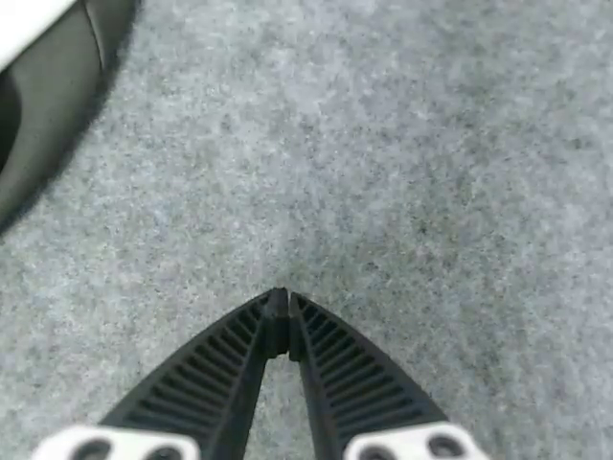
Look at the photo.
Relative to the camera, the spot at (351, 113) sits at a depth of 14.1cm.
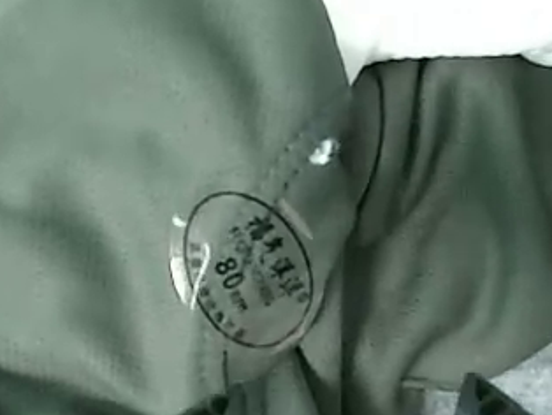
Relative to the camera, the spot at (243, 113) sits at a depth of 14.0cm.
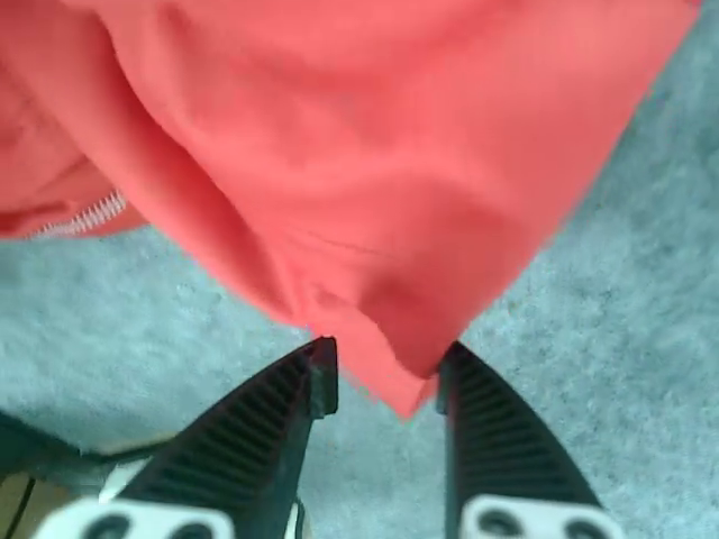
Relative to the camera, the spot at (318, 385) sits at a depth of 11.8cm.
